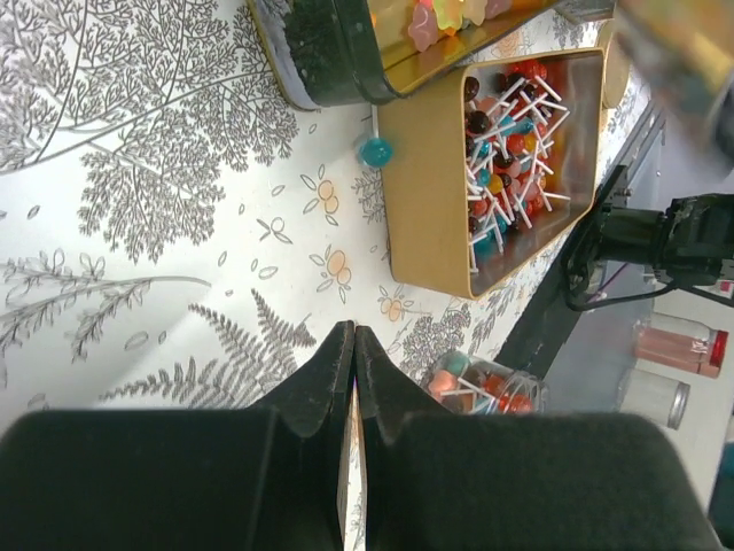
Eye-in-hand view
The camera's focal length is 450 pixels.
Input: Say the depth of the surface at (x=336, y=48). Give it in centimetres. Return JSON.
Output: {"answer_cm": 15.0}
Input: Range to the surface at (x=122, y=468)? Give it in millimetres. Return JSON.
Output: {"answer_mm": 31}
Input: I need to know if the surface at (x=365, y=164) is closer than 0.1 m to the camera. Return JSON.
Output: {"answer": false}
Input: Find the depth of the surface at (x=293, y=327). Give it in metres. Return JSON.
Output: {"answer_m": 0.213}
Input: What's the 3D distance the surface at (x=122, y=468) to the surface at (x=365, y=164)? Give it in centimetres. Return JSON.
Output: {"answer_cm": 21.0}
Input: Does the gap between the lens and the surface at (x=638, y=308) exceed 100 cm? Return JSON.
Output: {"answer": false}
